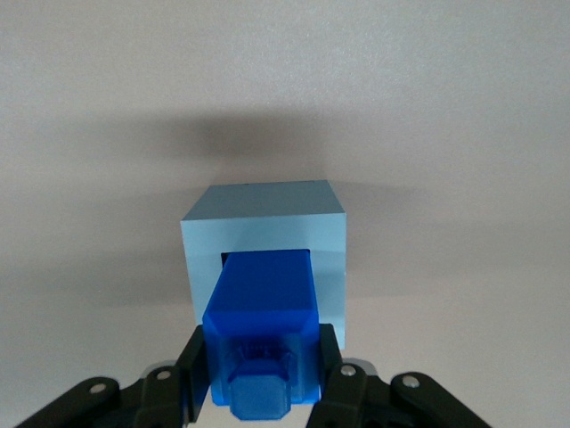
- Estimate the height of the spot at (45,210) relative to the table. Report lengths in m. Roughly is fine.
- about 0.00 m
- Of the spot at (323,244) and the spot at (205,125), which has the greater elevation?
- the spot at (323,244)
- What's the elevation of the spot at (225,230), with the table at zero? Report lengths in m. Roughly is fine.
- about 0.08 m
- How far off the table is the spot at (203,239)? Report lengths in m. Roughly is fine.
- about 0.08 m
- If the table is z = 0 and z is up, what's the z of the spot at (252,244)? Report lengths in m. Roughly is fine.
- about 0.08 m
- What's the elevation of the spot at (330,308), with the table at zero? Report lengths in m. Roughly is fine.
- about 0.08 m
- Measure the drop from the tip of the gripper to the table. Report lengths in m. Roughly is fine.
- about 0.12 m
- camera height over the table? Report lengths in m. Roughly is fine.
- about 0.25 m
